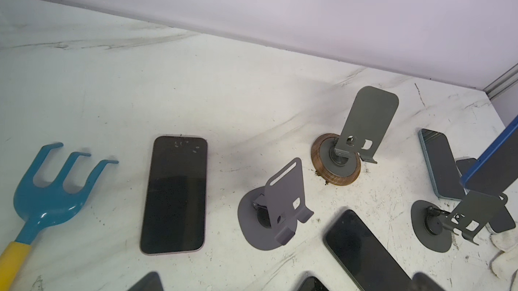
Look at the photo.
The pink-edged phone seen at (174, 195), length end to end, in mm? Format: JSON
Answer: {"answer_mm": 145}
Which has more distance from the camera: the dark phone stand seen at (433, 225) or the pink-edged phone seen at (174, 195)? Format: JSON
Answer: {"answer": "dark phone stand"}
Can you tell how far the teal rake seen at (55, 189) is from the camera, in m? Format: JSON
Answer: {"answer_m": 0.268}
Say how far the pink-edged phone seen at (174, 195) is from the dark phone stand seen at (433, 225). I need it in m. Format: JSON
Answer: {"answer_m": 0.417}
